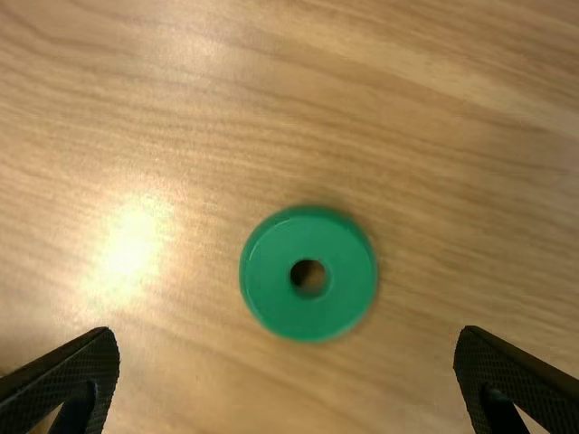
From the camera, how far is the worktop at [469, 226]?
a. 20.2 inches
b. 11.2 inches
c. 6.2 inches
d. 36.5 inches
c
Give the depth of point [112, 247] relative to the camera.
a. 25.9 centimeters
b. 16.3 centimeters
b
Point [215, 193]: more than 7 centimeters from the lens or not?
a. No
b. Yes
b
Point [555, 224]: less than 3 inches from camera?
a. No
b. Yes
a
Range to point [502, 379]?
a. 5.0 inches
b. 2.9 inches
b
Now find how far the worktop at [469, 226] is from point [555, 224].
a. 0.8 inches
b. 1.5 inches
b
